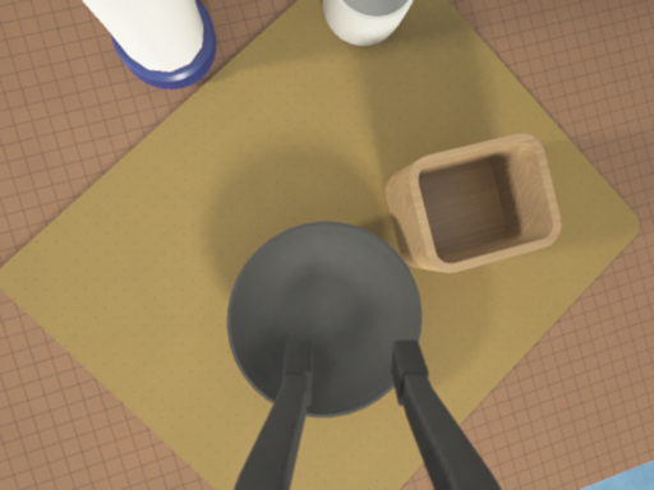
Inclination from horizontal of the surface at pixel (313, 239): 48 degrees
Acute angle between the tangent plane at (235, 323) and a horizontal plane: 55 degrees
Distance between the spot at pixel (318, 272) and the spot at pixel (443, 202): 14.6 centimeters
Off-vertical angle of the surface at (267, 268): 46 degrees
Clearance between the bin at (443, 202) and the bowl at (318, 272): 0.9 centimeters
